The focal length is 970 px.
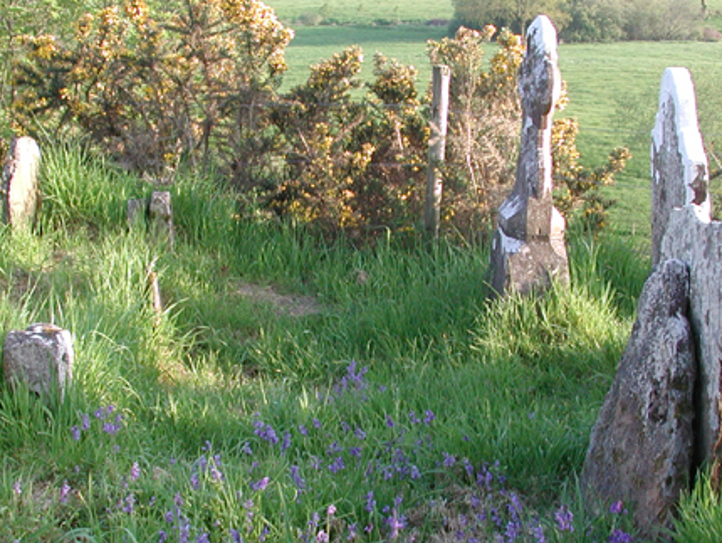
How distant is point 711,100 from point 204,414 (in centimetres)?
2514

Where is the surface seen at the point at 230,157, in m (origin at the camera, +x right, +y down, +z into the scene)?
(-1.20, -1.05, 8.95)

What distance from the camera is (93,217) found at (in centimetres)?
772

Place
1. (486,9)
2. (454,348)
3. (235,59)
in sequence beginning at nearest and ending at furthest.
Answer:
(454,348)
(235,59)
(486,9)

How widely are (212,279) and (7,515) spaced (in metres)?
3.41

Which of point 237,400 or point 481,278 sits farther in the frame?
point 481,278

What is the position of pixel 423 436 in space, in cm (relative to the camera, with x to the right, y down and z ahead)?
(30, 78, 457)

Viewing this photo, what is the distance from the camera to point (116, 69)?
359 inches

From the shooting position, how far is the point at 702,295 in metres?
3.92

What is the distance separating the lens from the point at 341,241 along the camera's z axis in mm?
8269

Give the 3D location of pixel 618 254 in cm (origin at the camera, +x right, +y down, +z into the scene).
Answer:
(188, -12, 708)

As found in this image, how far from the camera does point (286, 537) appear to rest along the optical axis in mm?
3651

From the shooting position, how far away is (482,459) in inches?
175

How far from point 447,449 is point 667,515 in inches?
42.3

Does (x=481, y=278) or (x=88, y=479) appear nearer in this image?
(x=88, y=479)

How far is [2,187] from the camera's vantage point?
7.40m

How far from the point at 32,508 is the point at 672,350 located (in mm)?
2686

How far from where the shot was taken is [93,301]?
577 centimetres

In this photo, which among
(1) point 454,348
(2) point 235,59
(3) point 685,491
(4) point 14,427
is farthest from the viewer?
(2) point 235,59

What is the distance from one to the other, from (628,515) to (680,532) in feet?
0.89

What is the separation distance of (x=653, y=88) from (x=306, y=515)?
122 ft

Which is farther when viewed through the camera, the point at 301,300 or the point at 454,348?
the point at 301,300

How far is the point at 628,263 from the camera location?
7020 mm
